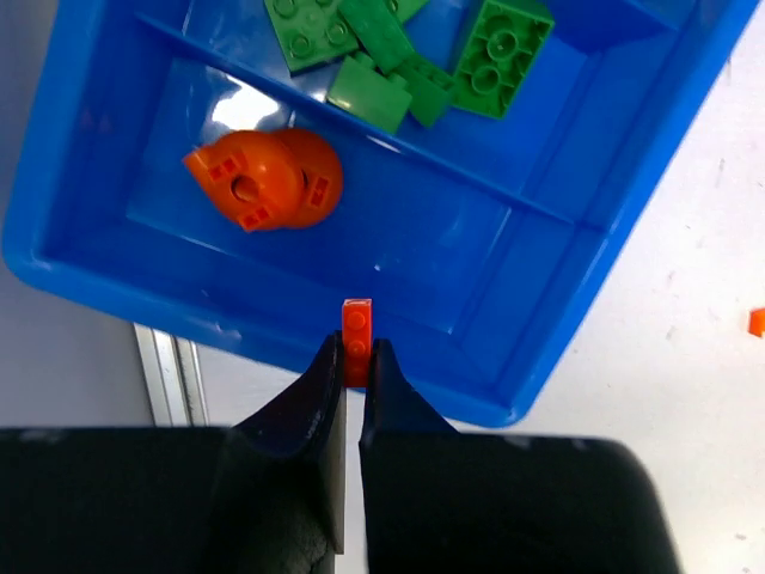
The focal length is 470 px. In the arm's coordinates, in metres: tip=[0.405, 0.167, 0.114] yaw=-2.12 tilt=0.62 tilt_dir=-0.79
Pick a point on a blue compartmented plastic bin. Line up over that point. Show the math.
Blue compartmented plastic bin: at (482, 227)
Spot straight below the gripper: (340, 270)
Error right in the image: about 0.078 m
Error up in the image: about 0.021 m
Image right, in the arm's axes = (cos(yaw), sin(yaw)) = (cos(-2.12), sin(-2.12)) = (-0.522, -0.853)
Image up, in the arm's axes = (-sin(yaw), cos(yaw)) = (0.853, -0.522)
Move = error right * image right + error up * image up = 0.078 * (-0.522, -0.853) + 0.021 * (0.853, -0.522) = (-0.023, -0.077) m
Target = tip + move = (0.405, 0.167) + (-0.023, -0.077) = (0.382, 0.090) m
Distance to move = sqrt((-0.023)^2 + (-0.077)^2) = 0.080 m
Lined up before the move (within 0.02 m)? 0.080 >= 0.02, so no
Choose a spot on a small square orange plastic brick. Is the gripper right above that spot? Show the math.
Small square orange plastic brick: at (356, 310)
Spot straight below the gripper: (340, 270)
Error right in the image: about -0.003 m
Error up in the image: about 0.017 m, after correcting for the viewing angle (in raw pixels, the point is below the landing spot)
Image right, in the arm's axes = (cos(yaw), sin(yaw)) = (cos(-2.12), sin(-2.12)) = (-0.522, -0.853)
Image up, in the arm's axes = (-sin(yaw), cos(yaw)) = (0.853, -0.522)
Move = error right * image right + error up * image up = -0.003 * (-0.522, -0.853) + 0.017 * (0.853, -0.522) = (0.016, -0.006) m
Target = tip + move = (0.405, 0.167) + (0.016, -0.006) = (0.421, 0.161) m
Distance to move = sqrt(0.016^2 + (-0.006)^2) = 0.017 m
Lined up (within 0.02 m)? 0.017 < 0.02, so yes
